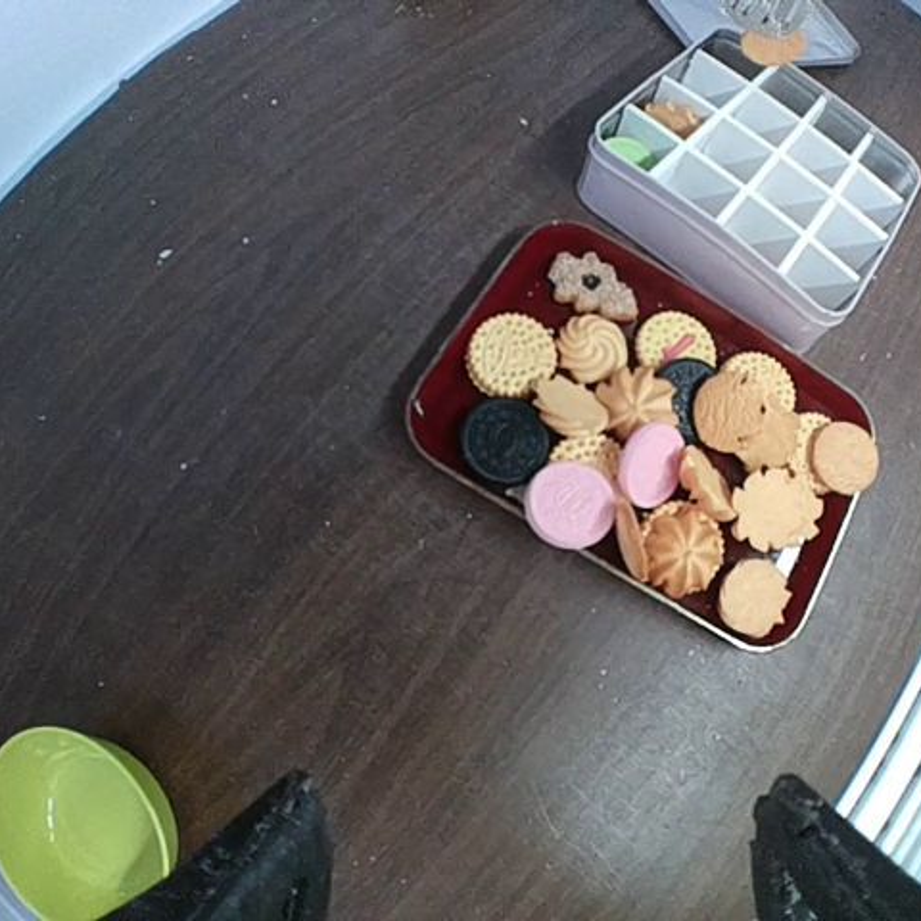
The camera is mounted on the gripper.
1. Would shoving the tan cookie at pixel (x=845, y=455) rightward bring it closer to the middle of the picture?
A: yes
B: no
B
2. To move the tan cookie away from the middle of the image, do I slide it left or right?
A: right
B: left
A
